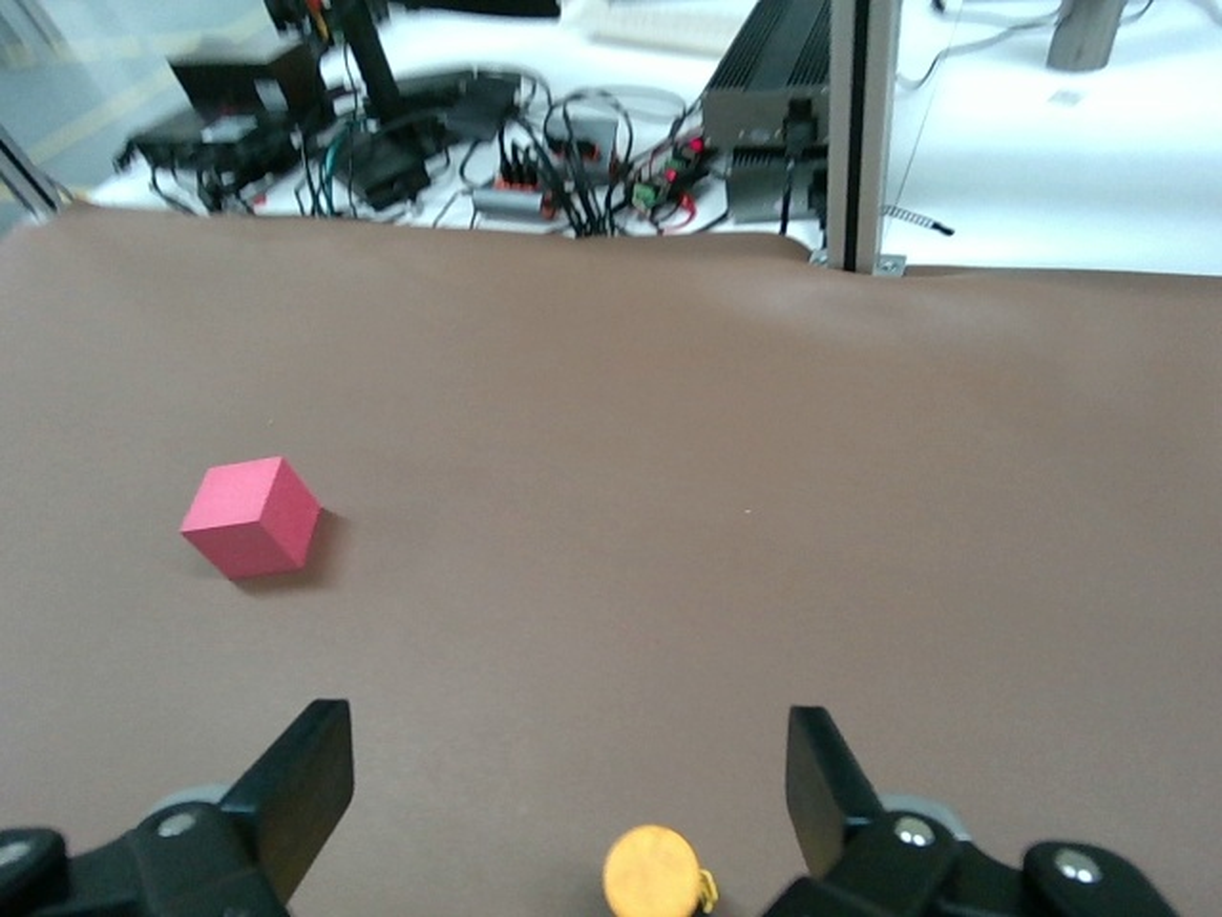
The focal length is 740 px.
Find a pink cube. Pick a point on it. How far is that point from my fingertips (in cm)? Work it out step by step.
Where the fingertips would meet: pixel (570, 746), depth ≈ 16.4 cm
Pink cube: pixel (252, 516), depth ≈ 48.8 cm
Ahead = object depth - fingertip depth = 48.8 - 16.4 = 32.4 cm
Right of the fingertips ≈ -23.1 cm
Down from the fingertips ≈ -2.9 cm
Total distance = √(ahead² + right² + down²) = √(32.4² + (-23.1)² + (-2.9)²) = 39.9 cm
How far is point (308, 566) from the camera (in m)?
0.531
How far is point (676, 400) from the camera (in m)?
0.570
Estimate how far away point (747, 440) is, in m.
0.529
